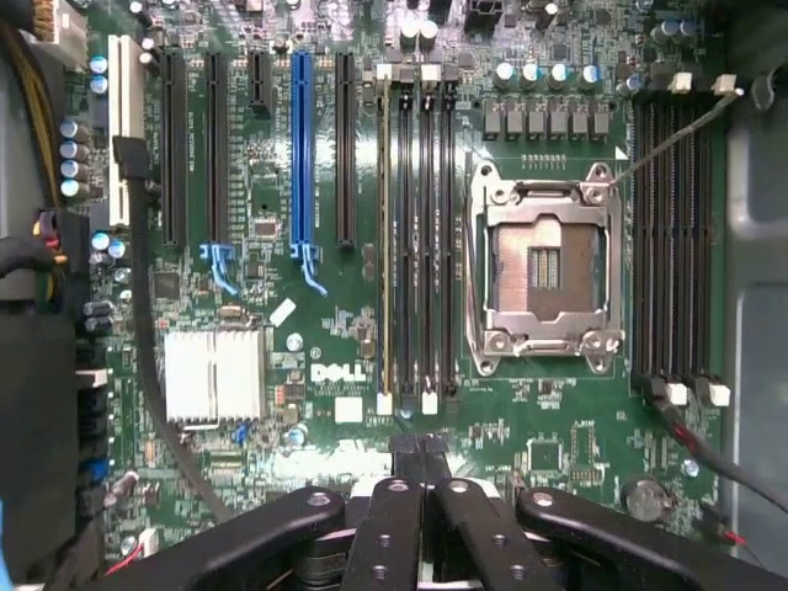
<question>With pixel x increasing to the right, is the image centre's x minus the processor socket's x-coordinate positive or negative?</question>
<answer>negative</answer>
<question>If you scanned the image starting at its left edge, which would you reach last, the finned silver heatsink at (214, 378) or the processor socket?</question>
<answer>the processor socket</answer>
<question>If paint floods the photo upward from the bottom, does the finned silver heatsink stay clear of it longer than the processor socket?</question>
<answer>no</answer>
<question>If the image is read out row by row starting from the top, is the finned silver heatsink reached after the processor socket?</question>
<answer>yes</answer>
